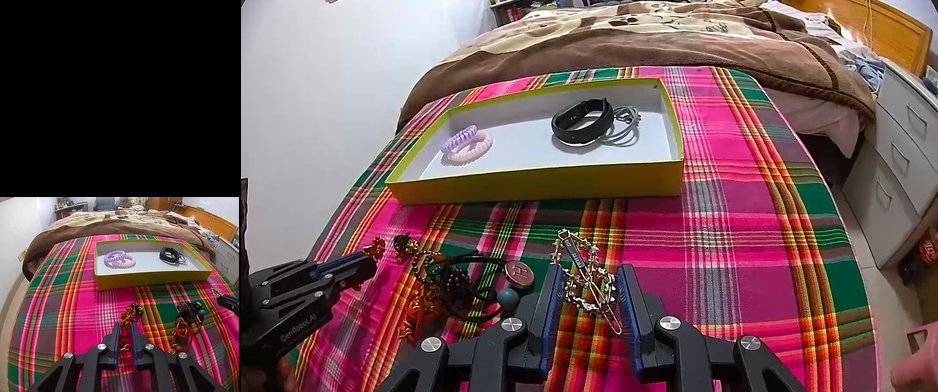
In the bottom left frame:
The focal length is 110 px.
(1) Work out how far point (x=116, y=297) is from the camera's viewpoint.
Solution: approx. 180 mm
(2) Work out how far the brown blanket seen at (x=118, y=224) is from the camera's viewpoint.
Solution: approx. 705 mm
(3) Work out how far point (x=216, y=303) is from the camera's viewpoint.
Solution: approx. 170 mm
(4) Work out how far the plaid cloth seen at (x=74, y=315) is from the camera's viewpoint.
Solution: approx. 156 mm
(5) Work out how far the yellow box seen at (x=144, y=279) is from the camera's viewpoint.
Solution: approx. 184 mm
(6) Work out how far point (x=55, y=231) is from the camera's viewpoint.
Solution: approx. 584 mm
